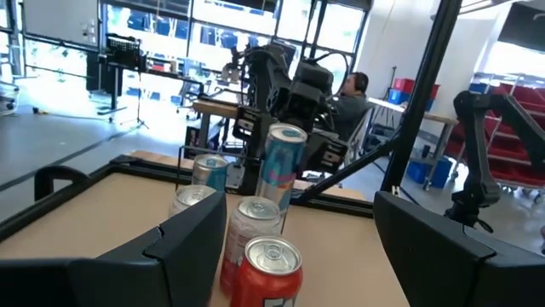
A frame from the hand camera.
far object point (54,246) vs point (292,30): point (292,30)
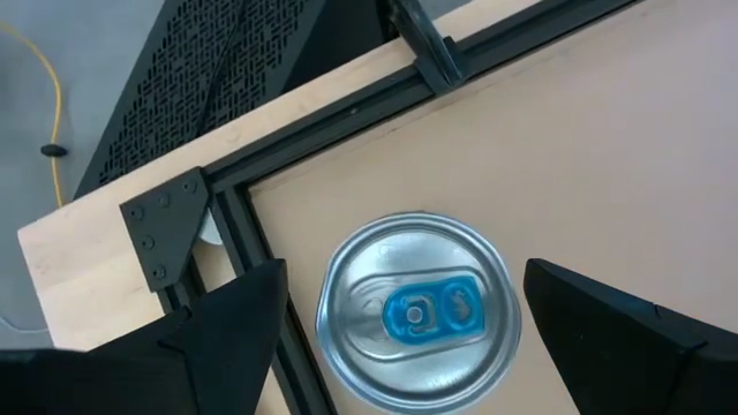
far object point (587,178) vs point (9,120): point (9,120)
